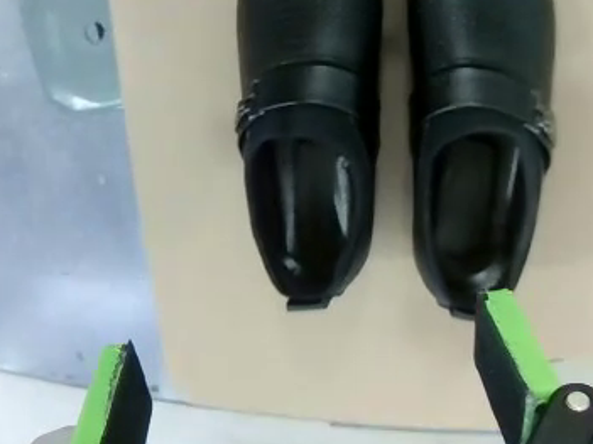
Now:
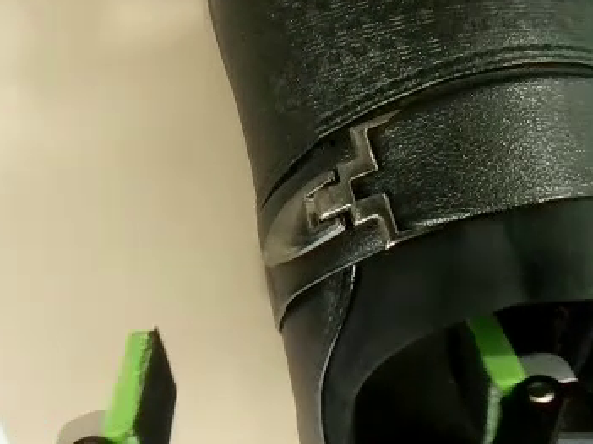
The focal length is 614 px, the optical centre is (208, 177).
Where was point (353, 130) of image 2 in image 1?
[256, 78]
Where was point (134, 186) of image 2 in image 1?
[215, 106]
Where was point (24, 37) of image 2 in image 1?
[172, 39]
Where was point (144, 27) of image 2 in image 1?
[220, 39]
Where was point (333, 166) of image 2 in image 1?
[251, 89]
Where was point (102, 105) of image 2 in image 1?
[202, 70]
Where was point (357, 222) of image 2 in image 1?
[251, 107]
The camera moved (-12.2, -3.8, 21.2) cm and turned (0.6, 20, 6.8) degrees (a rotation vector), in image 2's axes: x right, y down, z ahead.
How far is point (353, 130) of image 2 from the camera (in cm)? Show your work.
Same point in image 1: (256, 78)
Lens distortion: small
Without the rotation = (256, 78) rotated by (-0.6, -20, -6.8) degrees = (26, 89)
Disparity in x = 26 - 353 = -327 px
Pixels from centre = 26 - 208 = -182 px
Depth = (focal length · move right - pixels from centre · move ahead) / disparity = (614 · (-12.2) - (-182) · 21.2) / (-327) = (-7490.8 - (-3858.4)) / (-327) = -3632.4 / (-327) = 11.1 cm
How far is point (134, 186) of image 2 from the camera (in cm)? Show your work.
Same point in image 1: (215, 106)
Lens distortion: small
Without the rotation = (215, 106) rotated by (-0.6, -20, -6.8) degrees = (-16, 121)
Disparity in x = -16 - 134 = -150 px
Pixels from centre = -16 - 208 = -224 px
Depth = (focal length · move right - pixels from centre · move ahead) / disparity = (614 · (-12.2) - (-224) · 21.2) / (-150) = (-7490.8 - (-4748.8)) / (-150) = -2742 / (-150) = 18.3 cm
